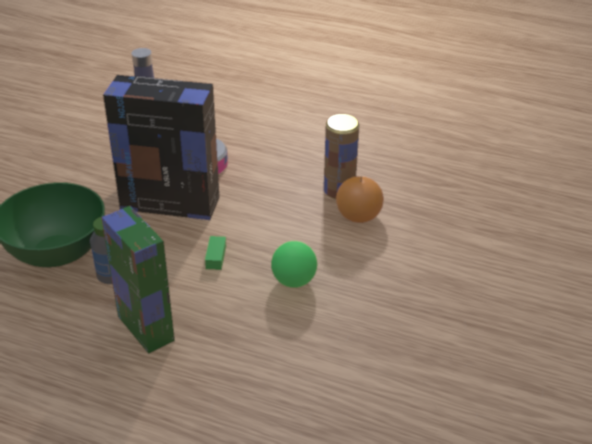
shallower of pixel (108, 157) and the block seen at (215, 252) ... block seen at (215, 252)
the block seen at (215, 252)–the bowl seen at (50, 223) distance (feet) ... 1
pixel (137, 146) depth from viewpoint (feet) ... 4
pixel (326, 174) distance to camera (feet) ... 5
pixel (173, 340) z distance from camera (feet) ... 4
